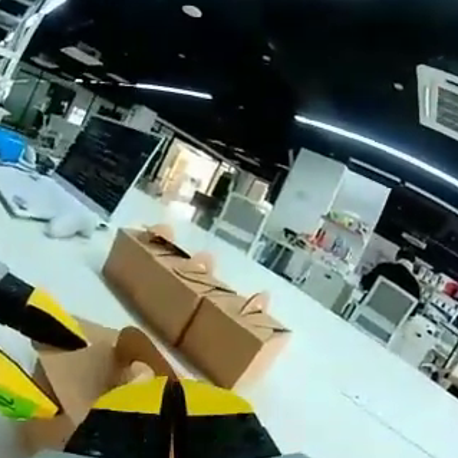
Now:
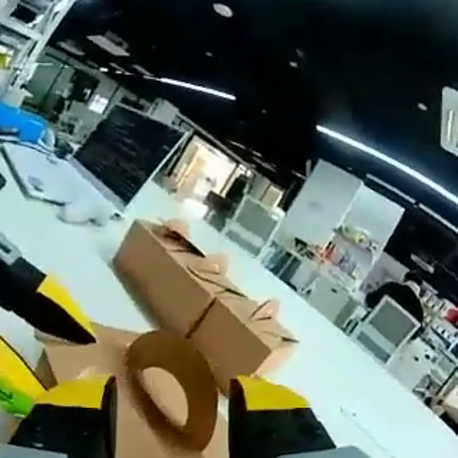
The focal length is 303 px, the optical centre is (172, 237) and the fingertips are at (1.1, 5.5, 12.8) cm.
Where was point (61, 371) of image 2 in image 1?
[55, 376]
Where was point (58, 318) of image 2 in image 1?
[50, 327]
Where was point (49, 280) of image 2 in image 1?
[38, 293]
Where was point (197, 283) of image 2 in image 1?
[184, 284]
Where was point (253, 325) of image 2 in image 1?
[242, 319]
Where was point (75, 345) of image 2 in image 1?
[68, 351]
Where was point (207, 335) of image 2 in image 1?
[199, 333]
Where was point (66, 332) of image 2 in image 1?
[59, 340]
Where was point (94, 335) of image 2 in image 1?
[85, 340]
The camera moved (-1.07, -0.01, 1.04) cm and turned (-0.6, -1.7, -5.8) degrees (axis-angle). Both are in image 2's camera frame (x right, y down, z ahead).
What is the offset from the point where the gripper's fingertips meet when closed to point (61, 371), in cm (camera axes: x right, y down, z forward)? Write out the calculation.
Same point in image 1: (55, 376)
Lens distortion: too large to triangulate
Depth ≈ 13.5 cm
Right of the camera ≈ -5.7 cm
Down from the camera ≈ 6.8 cm
Offset = (right, down, depth) - fingertips = (-5.7, 6.8, 13.5) - (1.1, 5.5, 12.8) = (-6.8, 1.3, 0.7) cm
Between the fingers? no
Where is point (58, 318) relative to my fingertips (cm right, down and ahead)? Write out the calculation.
Same point in image 1: (50, 327)
Lens distortion: too large to triangulate
Depth ≈ 16.7 cm
Right of the camera ≈ -6.9 cm
Down from the camera ≈ 4.8 cm
Offset = (right, down, depth) - fingertips = (-6.9, 4.8, 16.7) - (1.1, 5.5, 12.8) = (-8.0, -0.7, 3.9) cm
Between the fingers? no
